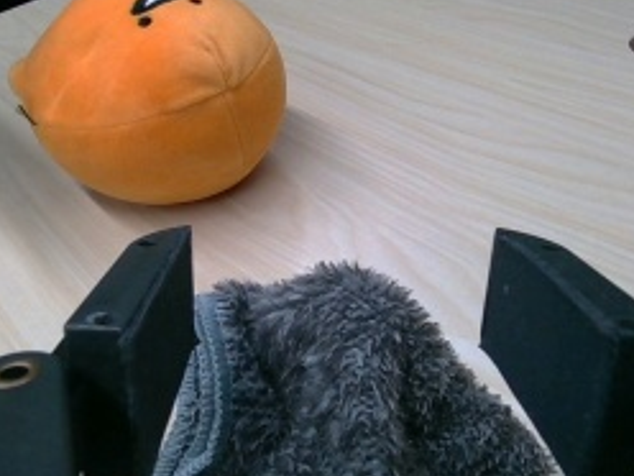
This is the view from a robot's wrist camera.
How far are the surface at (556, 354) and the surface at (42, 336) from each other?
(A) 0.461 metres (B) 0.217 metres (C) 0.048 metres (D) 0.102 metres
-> B
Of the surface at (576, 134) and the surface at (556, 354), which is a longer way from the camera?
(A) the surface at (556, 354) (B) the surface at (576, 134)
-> B
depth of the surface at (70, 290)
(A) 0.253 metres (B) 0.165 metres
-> A
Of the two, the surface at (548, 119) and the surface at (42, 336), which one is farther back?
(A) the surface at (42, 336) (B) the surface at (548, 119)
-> B
